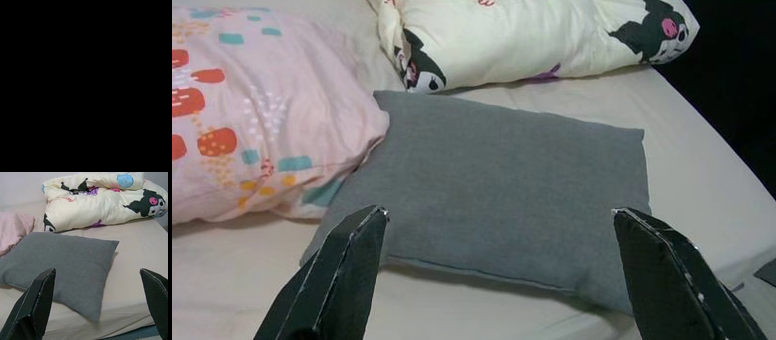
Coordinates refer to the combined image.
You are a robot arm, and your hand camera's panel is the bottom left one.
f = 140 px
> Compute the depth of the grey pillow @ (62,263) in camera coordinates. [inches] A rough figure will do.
around 17 in
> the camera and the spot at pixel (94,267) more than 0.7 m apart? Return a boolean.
false
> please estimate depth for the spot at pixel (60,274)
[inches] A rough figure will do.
around 17 in
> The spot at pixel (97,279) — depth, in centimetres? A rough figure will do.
around 42 cm
